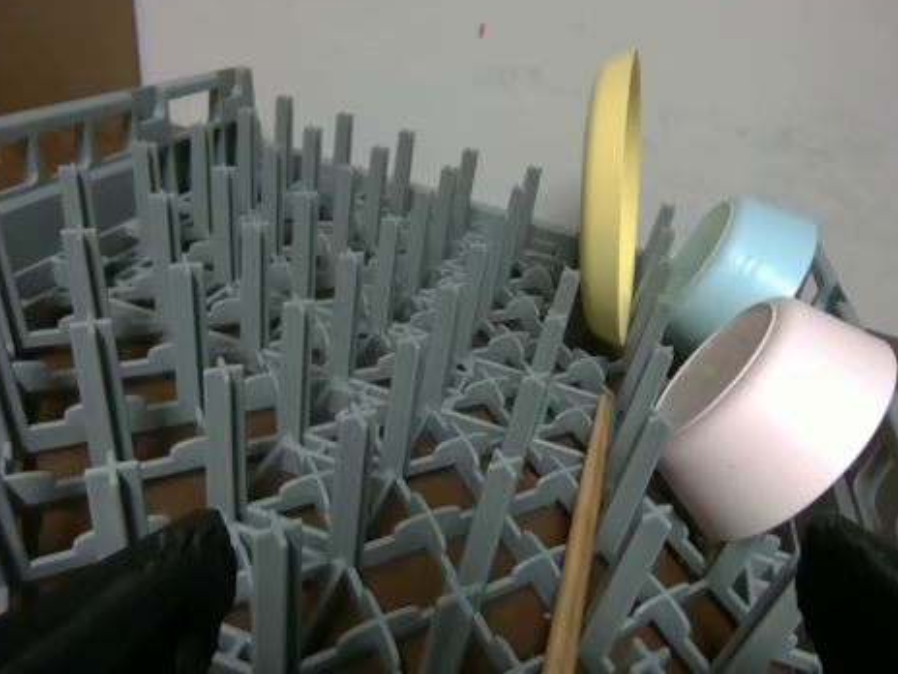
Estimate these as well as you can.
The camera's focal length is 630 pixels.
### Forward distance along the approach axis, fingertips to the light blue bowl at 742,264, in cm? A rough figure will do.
Estimated 27 centimeters.

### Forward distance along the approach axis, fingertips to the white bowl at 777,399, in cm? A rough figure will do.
Estimated 14 centimeters.

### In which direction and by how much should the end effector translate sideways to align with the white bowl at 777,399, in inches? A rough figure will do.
That's 4 inches to the right.

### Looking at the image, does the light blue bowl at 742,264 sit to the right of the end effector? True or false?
True

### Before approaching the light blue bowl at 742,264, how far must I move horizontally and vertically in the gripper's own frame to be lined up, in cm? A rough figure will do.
Go 14 centimeters to the right and 6 centimeters down.

